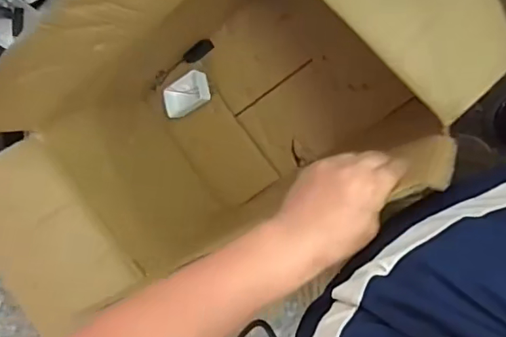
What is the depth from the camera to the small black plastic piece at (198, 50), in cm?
86.3
